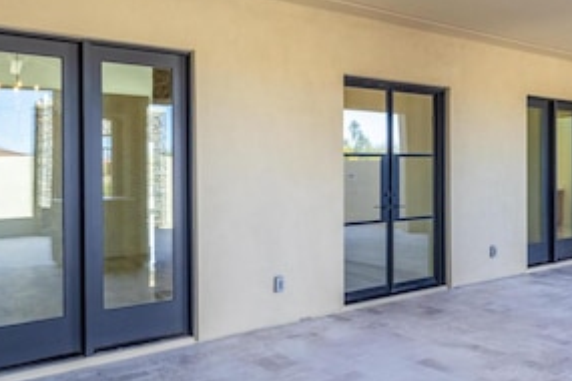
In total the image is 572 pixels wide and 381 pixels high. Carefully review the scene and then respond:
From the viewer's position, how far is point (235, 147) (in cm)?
477

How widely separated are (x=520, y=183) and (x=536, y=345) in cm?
329

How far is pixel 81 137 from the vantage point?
3.97 m

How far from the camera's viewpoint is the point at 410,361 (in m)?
4.28

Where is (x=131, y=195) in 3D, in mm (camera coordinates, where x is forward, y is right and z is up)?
(4273, -1218, -37)

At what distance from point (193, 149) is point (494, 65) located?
4434mm

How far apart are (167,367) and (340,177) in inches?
99.4

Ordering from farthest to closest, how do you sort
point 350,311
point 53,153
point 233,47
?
point 350,311
point 233,47
point 53,153

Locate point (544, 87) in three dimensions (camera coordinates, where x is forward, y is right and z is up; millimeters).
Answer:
(7997, 3459, 1414)

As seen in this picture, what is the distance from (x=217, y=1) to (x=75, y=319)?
9.15 feet

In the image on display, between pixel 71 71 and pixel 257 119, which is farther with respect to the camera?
pixel 257 119

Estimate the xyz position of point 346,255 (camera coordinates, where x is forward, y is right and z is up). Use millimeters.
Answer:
(5881, 586, -663)

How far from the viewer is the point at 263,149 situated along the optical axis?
4.97 m

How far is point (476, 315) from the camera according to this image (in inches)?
221

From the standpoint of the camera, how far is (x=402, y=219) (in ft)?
21.1

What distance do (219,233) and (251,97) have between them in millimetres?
1220

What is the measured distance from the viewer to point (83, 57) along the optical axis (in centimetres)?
395

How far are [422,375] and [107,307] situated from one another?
7.58 ft

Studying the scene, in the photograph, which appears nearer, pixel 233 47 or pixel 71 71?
pixel 71 71

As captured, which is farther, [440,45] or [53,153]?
[440,45]

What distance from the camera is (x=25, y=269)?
3.77 meters

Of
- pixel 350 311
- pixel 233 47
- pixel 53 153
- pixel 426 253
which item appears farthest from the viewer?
pixel 426 253

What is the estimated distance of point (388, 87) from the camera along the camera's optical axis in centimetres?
618
